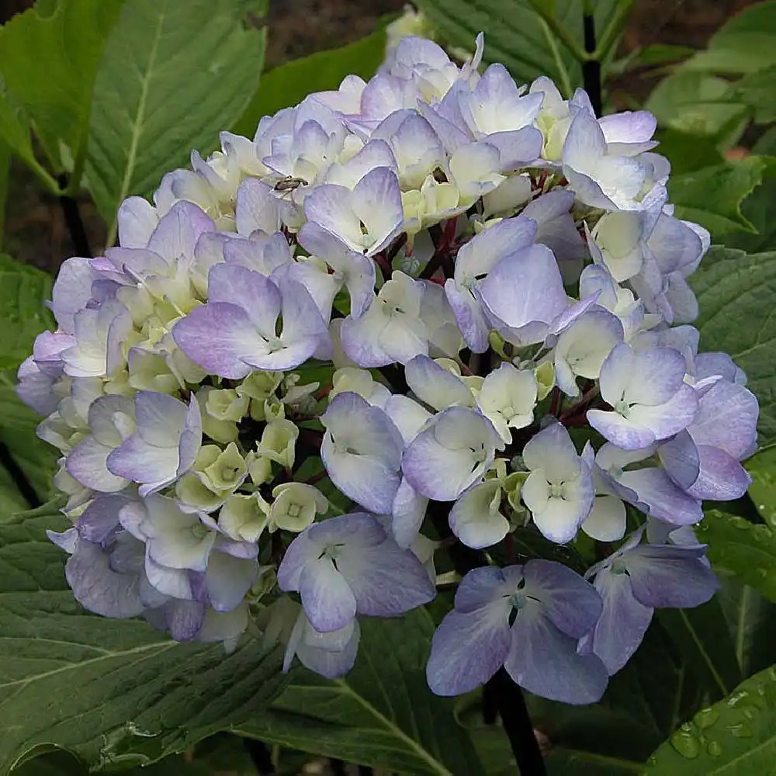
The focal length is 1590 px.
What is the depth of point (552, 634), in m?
0.329
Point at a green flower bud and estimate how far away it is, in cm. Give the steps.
Position in the image: (296, 506)
Edges: (269, 518), (322, 493)
Apparent span = √((322 - 269)² + (518 - 493)²) = 59 px
Real span ≈ 1.2 cm
Depth = focal length · real span / apparent span = 1590 · 1.2 / 59 = 32.3 cm
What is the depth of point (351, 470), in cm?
31.5
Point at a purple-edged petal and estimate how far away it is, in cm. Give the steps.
Position in the image: (362, 452)
Edges: (342, 393), (382, 513)
Apparent span = √((382 - 342)² + (513 - 393)²) = 126 px
Real span ≈ 2.5 cm
Depth = focal length · real span / apparent span = 1590 · 2.5 / 126 = 31.5 cm
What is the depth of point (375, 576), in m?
0.322
